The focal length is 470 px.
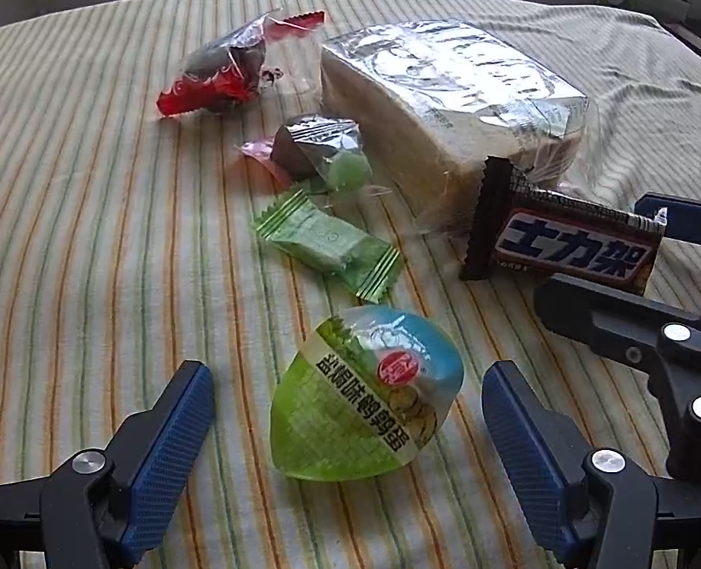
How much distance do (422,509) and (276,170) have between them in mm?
126

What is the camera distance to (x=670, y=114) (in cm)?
26.9

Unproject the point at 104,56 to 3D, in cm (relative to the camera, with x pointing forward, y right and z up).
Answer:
(22.0, -14.2, 12.8)

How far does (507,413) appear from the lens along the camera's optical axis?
10.1 centimetres

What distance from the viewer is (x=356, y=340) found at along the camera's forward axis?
11.5cm

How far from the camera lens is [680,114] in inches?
10.80

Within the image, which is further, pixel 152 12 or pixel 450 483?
pixel 152 12

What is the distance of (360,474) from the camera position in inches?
3.95

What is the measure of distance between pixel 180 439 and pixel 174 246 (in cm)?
7.2

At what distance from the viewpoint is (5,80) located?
0.20 m

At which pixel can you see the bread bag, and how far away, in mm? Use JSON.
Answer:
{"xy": [434, 97], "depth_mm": 158}

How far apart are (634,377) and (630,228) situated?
0.05 m

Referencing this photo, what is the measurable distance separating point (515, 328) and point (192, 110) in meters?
0.15

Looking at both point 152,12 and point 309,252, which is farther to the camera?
point 152,12

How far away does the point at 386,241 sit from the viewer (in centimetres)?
15.8

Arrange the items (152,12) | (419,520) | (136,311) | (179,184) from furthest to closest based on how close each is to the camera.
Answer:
1. (152,12)
2. (179,184)
3. (136,311)
4. (419,520)

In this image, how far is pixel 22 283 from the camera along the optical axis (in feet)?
0.42

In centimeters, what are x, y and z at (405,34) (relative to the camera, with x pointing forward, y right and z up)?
(19.2, 2.5, 11.3)

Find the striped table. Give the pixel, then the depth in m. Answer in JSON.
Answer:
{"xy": [53, 234], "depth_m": 0.142}
